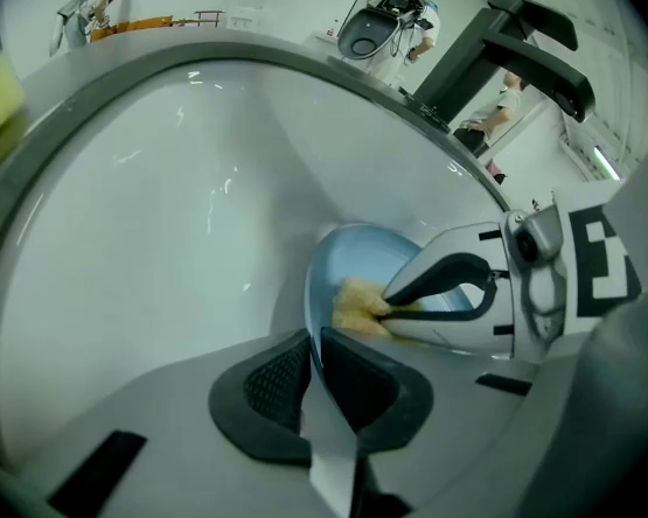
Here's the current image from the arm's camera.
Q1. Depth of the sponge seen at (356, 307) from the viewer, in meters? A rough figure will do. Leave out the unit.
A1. 0.15

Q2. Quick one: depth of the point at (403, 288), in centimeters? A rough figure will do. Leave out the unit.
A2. 13

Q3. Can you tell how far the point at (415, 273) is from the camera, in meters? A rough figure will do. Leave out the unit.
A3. 0.13

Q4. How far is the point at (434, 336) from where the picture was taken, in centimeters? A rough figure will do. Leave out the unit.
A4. 11

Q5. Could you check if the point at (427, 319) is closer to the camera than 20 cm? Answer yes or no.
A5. Yes

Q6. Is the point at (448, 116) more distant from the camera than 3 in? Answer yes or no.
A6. Yes

